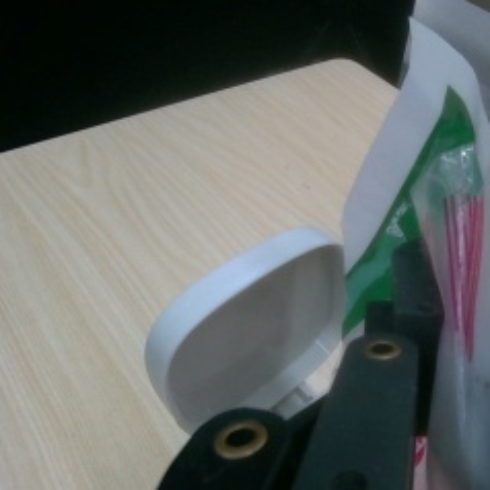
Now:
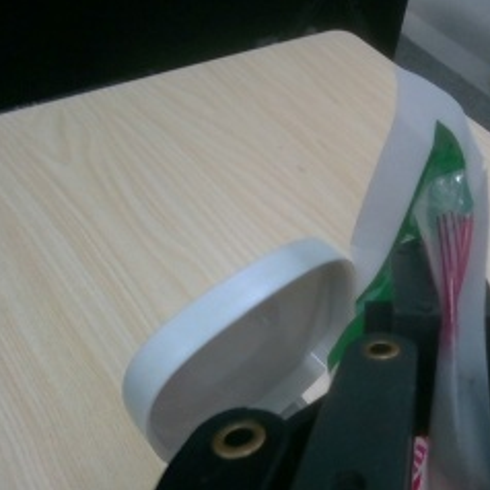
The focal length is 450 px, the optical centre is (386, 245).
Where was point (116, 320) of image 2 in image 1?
[134, 328]
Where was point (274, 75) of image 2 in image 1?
[281, 101]
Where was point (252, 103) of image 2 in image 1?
[260, 128]
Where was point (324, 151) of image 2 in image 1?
[328, 169]
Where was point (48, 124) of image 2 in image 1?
[72, 152]
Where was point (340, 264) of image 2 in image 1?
[335, 248]
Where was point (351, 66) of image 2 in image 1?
[352, 91]
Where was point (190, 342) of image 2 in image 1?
[203, 308]
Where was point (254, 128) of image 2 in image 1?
[262, 150]
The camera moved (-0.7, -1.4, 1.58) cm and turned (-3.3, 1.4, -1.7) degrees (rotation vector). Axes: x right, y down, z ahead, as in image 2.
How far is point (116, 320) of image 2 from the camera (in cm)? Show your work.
Same point in image 1: (134, 328)
Lens distortion: small
With the camera's turn undone = (134, 328) rotated by (3.3, -1.4, 1.7) degrees = (120, 295)
Parallax in y = 295 - 320 = -25 px
Pixels from centre = 295 - 245 = 50 px
Depth = (focal length * move down - pixels from centre * move ahead) / parallax = (450 * (-1.4) - 50 * 1.58) / (-25) = (-630 - 79) / (-25) = -709 / (-25) = 28.4 cm
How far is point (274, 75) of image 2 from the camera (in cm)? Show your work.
Same point in image 1: (281, 101)
Lens distortion: small
With the camera's turn undone = (281, 101) rotated by (3.3, -1.4, 1.7) degrees = (272, 68)
Parallax in y = 68 - 75 = -7 px, too small to triangulate
Depth by eye ≈ 47.7 cm
